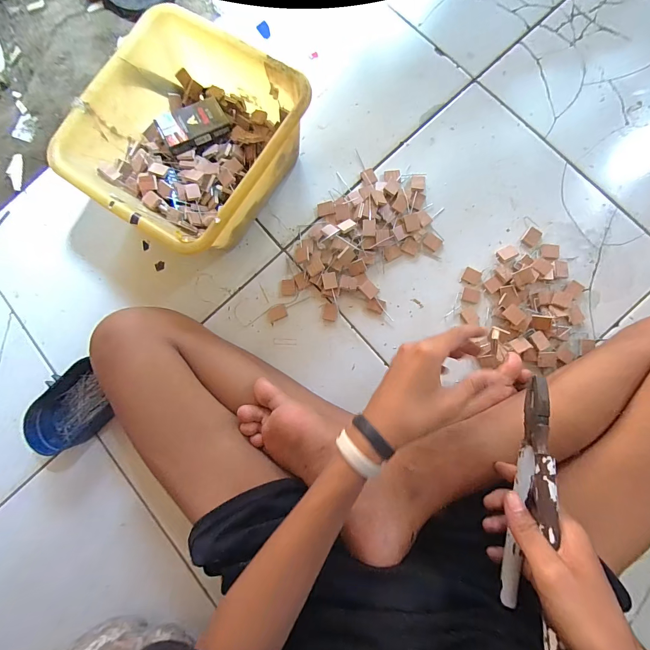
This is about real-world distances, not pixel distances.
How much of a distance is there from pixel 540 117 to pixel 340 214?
13.18 inches

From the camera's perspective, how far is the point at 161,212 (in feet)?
1.596

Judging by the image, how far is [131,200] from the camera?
0.479 m

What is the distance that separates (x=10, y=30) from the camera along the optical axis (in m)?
0.788

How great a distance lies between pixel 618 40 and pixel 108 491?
40.58 inches

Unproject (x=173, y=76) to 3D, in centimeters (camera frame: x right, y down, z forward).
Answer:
(-22.4, -37.1, 49.3)

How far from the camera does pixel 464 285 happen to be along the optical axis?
467mm

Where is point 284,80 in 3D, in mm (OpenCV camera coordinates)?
(-50, -310, 410)

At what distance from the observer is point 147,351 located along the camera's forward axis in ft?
1.339

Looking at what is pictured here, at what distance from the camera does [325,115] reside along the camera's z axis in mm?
517

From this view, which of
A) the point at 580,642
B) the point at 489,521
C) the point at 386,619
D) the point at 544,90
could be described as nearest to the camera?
the point at 580,642

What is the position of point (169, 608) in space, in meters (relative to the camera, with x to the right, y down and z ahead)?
(-0.206, 0.377, 0.480)

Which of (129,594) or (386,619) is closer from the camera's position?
(386,619)

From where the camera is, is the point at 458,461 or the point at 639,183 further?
the point at 639,183

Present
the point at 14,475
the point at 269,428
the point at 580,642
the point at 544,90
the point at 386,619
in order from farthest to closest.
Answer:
the point at 14,475
the point at 544,90
the point at 269,428
the point at 386,619
the point at 580,642

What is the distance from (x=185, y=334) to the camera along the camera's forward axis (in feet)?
1.419

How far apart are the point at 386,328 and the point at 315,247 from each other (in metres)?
0.159

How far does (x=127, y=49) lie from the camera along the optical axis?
43.9 cm

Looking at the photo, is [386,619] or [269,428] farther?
[269,428]

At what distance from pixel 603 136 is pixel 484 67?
0.207 meters

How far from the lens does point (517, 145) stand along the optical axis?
0.471m

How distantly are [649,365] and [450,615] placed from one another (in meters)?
0.321

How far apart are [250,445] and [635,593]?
519mm
